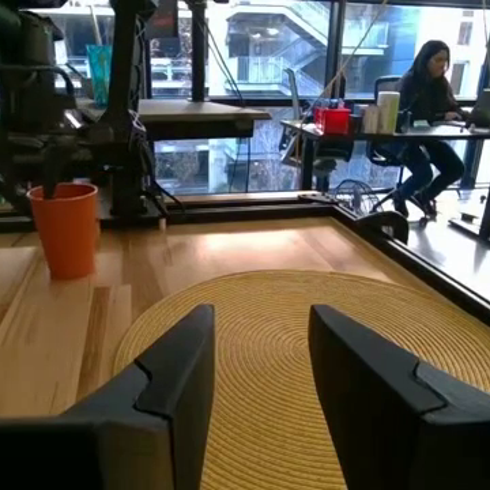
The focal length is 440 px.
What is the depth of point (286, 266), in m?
0.594
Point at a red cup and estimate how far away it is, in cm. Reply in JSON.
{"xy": [64, 215], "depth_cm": 50.2}
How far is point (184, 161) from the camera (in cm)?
325.6
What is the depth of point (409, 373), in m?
0.069
